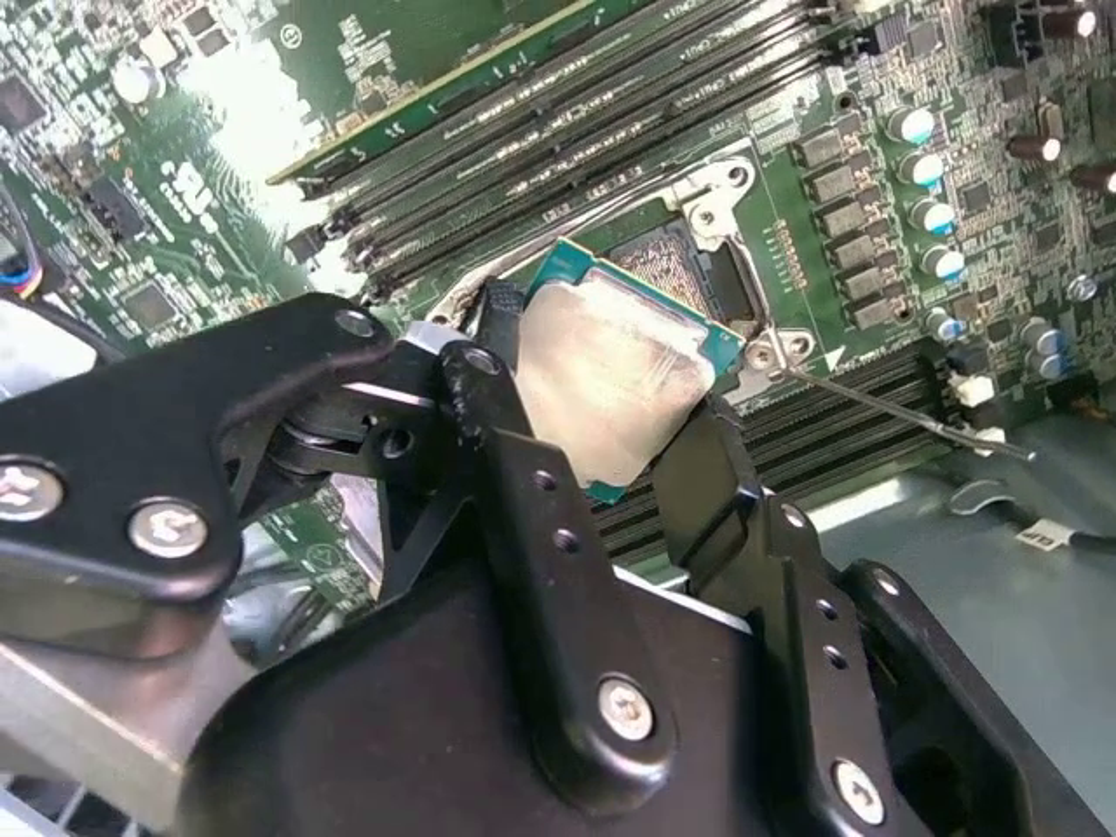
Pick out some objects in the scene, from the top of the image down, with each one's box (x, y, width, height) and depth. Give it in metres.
1. green motherboard: [0, 0, 1116, 434], 0.189 m
2. black cable: [0, 286, 127, 78], 0.201 m
3. black cable: [928, 464, 188, 92], 0.210 m
4. black cable: [227, 563, 78, 35], 0.274 m
5. black cable: [260, 589, 73, 75], 0.275 m

